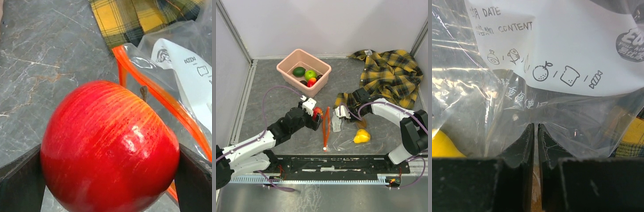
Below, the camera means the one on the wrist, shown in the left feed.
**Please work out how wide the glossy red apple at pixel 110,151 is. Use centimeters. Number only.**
7.2

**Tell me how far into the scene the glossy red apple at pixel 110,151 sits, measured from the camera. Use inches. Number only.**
4.1

